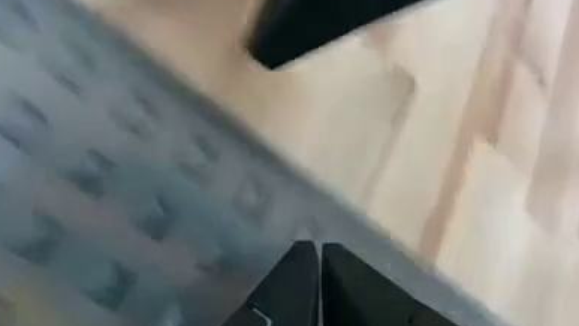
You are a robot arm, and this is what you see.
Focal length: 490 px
camera range to the surface at <394, 41>:
243mm
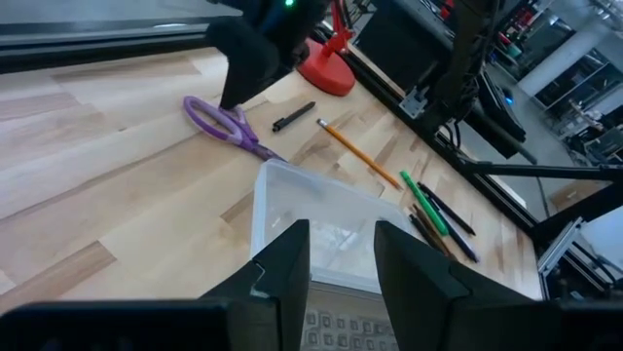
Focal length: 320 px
camera range to the surface at <547, 88>:
4143mm
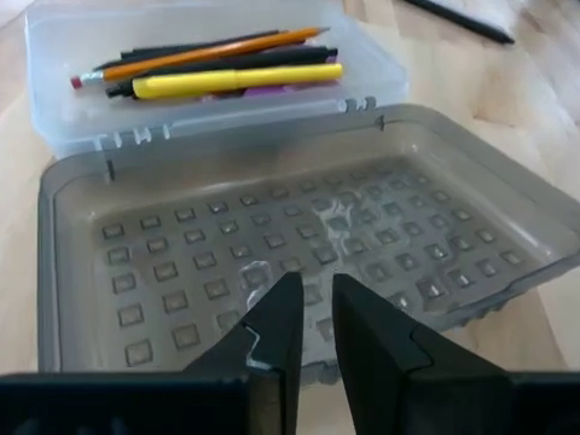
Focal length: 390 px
camera range to the surface at <202, 366>:
58mm
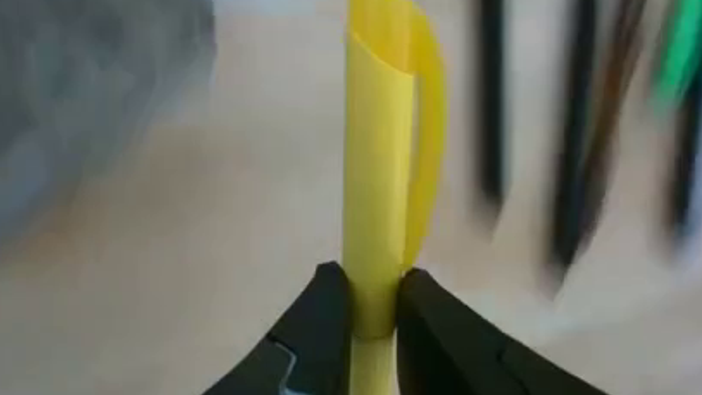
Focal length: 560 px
camera range to the surface at <542, 285>:
259mm
